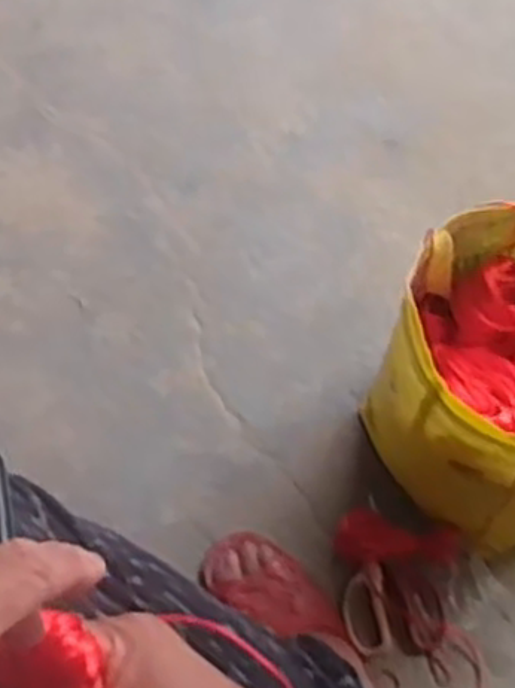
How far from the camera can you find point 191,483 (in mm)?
1009

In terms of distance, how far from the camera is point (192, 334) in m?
1.09

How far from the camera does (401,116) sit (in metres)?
1.24

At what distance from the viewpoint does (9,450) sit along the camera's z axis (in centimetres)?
103.0

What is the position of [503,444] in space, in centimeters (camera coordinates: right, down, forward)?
(18.2, 7.3, 80.3)

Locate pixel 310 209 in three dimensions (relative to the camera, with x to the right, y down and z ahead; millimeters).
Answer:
(59, -154, 1173)

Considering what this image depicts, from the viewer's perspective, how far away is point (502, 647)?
3.089ft

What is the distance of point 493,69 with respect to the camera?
1240mm

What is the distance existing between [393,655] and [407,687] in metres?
0.03

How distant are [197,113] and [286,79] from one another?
139 millimetres

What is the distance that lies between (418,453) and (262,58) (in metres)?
0.59

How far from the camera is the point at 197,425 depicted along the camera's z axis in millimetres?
1038

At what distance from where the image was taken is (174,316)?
1096 millimetres

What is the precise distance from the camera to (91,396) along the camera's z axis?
104.9 cm

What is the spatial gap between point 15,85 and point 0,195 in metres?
0.16

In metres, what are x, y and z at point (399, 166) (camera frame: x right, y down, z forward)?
(0.164, -0.209, 1.210)
